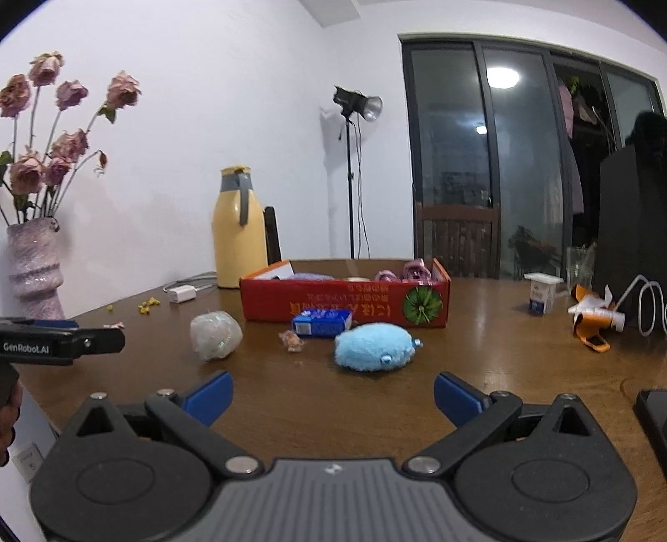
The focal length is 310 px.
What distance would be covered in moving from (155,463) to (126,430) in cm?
1.8

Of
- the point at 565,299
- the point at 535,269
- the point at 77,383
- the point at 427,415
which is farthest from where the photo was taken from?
the point at 535,269

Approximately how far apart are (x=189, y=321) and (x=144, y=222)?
0.485m

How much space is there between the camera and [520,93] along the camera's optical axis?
1567 mm

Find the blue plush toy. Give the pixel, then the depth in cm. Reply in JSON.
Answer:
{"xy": [372, 346], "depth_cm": 31.9}

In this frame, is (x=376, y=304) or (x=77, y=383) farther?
(x=376, y=304)

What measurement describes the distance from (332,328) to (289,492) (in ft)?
1.192

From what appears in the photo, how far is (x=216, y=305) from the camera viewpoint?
1.978ft

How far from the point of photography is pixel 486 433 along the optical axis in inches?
2.62

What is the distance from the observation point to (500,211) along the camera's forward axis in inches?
48.61

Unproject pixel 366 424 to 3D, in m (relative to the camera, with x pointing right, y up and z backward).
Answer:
(0.026, -0.100, -0.237)

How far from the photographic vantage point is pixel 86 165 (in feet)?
1.783

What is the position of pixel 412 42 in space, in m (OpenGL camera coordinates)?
(0.595, 1.978, -1.681)

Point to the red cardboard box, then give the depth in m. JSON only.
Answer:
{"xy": [346, 304], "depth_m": 0.457}

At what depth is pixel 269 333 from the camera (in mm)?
447

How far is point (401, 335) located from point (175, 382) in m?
0.256

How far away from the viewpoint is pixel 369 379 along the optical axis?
308mm

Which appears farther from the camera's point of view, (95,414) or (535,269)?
(535,269)

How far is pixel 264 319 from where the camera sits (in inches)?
19.66

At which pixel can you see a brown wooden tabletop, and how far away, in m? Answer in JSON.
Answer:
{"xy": [479, 333], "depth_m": 0.404}
